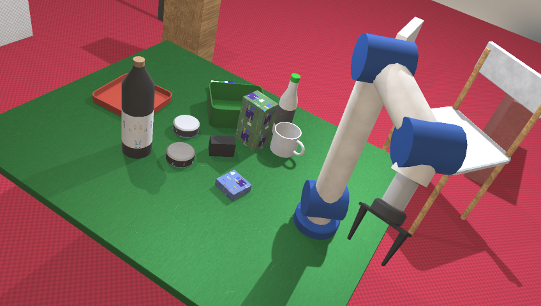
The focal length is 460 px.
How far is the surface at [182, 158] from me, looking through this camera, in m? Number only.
1.34
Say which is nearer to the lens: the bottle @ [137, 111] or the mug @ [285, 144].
bottle
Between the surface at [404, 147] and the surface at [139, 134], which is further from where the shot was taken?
surface at [139, 134]
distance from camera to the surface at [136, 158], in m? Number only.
1.35
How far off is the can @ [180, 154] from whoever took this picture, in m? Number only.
1.35
